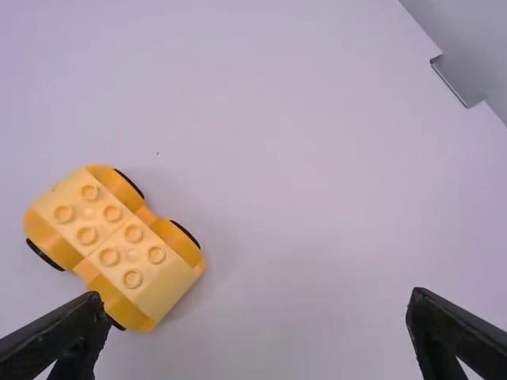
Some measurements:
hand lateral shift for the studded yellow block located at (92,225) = left 0.083 m
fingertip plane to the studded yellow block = 0.063 m
